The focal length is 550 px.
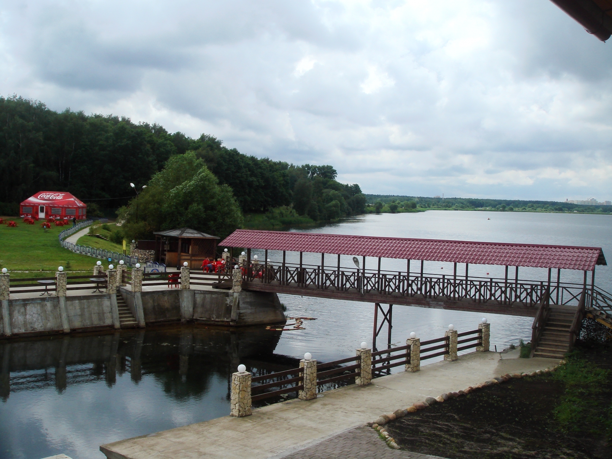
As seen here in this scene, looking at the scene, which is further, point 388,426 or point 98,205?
point 98,205

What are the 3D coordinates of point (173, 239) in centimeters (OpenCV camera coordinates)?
(-901, 68, 3750)

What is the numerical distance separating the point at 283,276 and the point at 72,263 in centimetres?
1610

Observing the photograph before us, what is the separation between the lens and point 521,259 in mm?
22403

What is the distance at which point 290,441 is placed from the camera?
11.5 m

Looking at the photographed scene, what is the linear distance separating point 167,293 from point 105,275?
3.39m

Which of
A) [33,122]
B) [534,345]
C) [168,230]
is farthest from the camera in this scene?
[33,122]

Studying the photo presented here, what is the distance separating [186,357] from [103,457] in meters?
9.94

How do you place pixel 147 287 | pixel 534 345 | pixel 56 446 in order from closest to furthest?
pixel 56 446
pixel 534 345
pixel 147 287

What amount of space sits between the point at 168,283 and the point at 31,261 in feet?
39.7

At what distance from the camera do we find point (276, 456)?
1063cm

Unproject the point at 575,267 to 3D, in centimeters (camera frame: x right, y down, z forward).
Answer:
(1022, 144, 2086)

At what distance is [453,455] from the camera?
10710 mm

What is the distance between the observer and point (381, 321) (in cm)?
3209

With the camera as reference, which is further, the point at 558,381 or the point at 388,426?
the point at 558,381

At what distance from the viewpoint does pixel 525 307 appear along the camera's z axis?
2179cm

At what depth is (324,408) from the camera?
13.9m

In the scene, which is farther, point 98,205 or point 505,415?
point 98,205

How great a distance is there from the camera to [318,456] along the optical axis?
10.5 meters

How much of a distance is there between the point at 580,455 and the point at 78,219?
63294 millimetres

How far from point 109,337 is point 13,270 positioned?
10.4 meters

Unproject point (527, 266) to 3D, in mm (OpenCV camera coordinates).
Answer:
(8605, 1425, 21294)

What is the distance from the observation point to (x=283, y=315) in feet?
104
